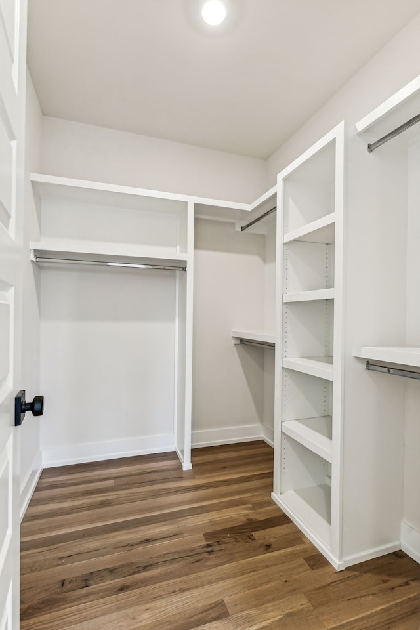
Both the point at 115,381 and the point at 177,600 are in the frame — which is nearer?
the point at 177,600

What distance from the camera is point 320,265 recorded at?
2184 mm

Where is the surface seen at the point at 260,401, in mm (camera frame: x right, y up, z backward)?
(506, -865, -3168)

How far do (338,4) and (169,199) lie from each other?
4.76ft

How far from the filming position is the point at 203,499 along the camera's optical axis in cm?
211

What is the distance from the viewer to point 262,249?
3162mm

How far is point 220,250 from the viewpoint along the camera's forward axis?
3004mm

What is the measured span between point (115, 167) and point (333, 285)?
2.01 metres

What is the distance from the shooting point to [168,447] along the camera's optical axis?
2850mm

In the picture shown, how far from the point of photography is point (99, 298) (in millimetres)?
2650

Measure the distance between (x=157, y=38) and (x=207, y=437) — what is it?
9.74 feet

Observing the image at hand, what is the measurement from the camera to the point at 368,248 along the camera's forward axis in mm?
1610

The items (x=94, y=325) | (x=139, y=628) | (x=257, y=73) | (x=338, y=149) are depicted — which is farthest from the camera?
(x=94, y=325)

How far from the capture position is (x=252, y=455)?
2783 mm

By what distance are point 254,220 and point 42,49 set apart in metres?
1.84

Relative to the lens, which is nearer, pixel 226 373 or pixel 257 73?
pixel 257 73

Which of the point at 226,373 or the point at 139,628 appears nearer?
the point at 139,628

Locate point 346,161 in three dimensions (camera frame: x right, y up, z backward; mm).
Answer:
(661, 744, -1547)

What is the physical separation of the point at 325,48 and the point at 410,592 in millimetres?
2846

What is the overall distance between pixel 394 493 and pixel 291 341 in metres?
0.97

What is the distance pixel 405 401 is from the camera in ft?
5.53

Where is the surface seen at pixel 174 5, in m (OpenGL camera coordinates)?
(-0.18, 1.59, -1.63)

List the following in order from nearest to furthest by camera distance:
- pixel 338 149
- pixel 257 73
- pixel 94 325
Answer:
pixel 338 149
pixel 257 73
pixel 94 325
